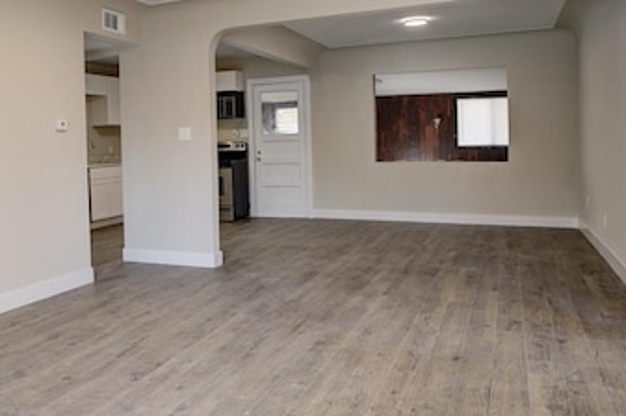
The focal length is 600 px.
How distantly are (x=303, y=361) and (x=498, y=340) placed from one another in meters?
1.16

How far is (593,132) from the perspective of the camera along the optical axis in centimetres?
653

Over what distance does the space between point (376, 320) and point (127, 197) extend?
291cm

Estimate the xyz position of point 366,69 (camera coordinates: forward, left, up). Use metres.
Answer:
(8.69, -0.73, 1.98)

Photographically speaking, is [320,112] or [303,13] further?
[320,112]

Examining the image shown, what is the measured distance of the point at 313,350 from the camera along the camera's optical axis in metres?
3.47

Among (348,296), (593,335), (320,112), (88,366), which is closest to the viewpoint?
(88,366)

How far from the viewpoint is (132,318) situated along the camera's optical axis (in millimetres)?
3967

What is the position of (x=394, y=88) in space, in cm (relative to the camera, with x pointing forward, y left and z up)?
(874, -111, 171)

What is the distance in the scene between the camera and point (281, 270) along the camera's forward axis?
5522mm

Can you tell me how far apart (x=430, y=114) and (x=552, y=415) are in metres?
6.25

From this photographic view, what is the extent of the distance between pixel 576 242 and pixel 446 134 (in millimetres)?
2269

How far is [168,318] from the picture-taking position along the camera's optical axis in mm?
3985

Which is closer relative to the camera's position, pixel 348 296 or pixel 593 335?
pixel 593 335

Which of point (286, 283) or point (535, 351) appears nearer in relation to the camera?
point (535, 351)

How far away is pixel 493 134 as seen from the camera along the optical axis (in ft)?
27.6

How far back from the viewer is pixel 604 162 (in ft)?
19.5

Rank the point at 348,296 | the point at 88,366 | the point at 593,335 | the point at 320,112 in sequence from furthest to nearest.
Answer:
the point at 320,112 > the point at 348,296 > the point at 593,335 > the point at 88,366

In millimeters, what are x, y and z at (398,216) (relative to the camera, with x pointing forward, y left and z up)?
(8822, -1140, -93)

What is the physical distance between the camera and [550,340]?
3.74 meters

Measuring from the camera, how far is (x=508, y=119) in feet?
27.2

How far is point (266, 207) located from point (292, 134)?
117 cm

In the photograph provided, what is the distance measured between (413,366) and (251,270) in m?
2.47
